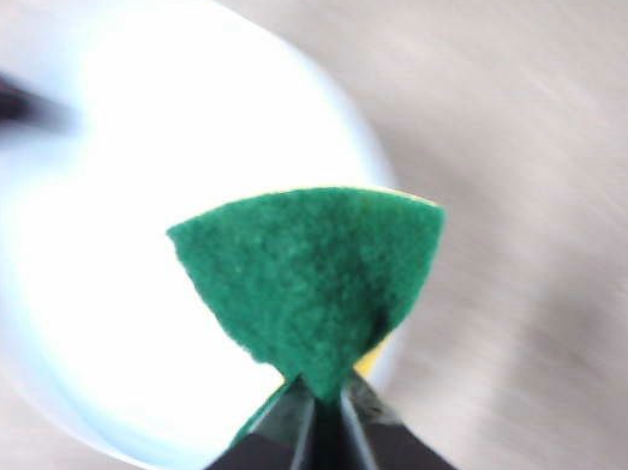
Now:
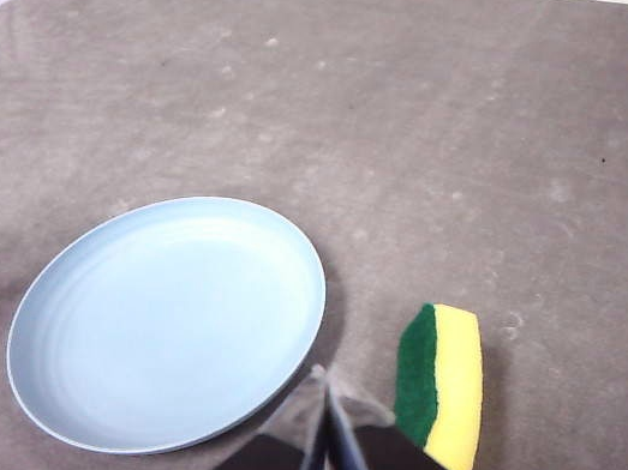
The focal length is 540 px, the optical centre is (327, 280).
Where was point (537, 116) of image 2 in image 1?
out of view
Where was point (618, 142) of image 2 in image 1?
out of view
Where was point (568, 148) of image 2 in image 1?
out of view
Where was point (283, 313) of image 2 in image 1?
hidden
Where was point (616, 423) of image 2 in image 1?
out of view
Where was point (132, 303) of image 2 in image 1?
hidden
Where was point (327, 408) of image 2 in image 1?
on the gripper
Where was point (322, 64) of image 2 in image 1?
out of view
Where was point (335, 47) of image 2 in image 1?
out of view
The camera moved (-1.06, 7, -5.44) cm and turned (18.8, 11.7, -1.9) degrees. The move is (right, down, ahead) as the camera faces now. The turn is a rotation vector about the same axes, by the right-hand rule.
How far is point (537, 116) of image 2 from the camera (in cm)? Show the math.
Same point in image 1: out of view, so can't triangulate
Depth: about 47.2 cm
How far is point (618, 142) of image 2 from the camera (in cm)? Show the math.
Same point in image 1: out of view, so can't triangulate
Depth: about 44.1 cm
